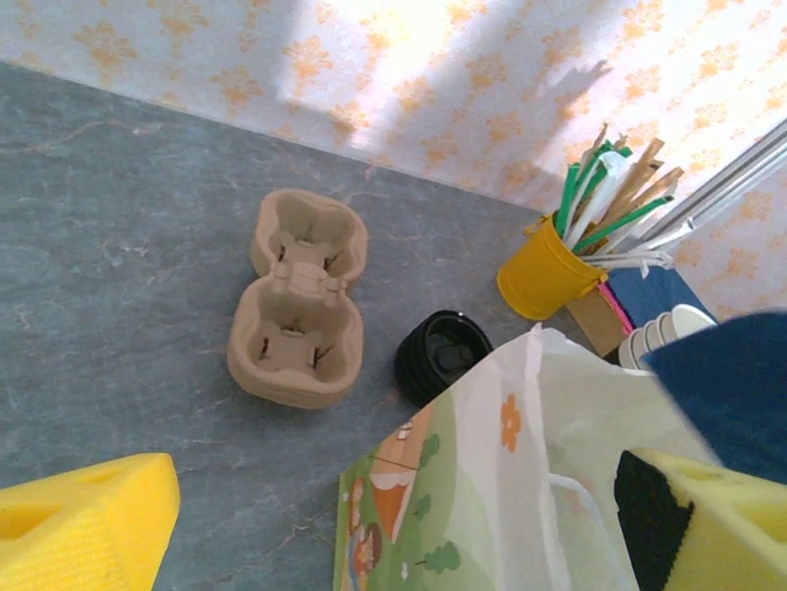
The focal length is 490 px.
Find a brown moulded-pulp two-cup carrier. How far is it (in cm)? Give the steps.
Position in the image: (296, 337)
Edge pixels: (249, 287), (358, 312)
Apparent span = √((358 - 249)² + (312 - 287)²) = 112 px
Physical span ≈ 9.5 cm
Depth = focal length · physical span / apparent span = 490 · 9.5 / 112 = 41.6 cm
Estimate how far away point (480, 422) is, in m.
0.238
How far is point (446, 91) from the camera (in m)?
0.628
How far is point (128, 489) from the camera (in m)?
0.080
